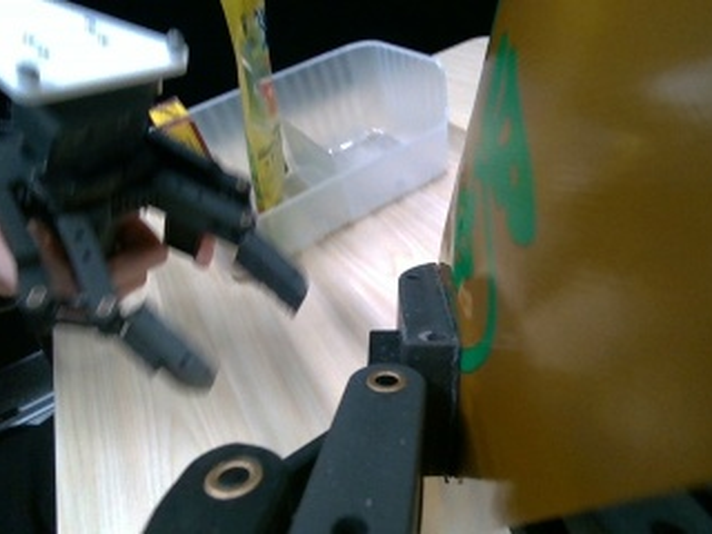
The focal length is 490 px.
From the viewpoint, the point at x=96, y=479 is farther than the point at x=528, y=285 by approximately 22.0 cm.
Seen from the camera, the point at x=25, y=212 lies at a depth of 20.6 cm.
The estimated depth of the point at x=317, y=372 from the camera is 29.6 cm.
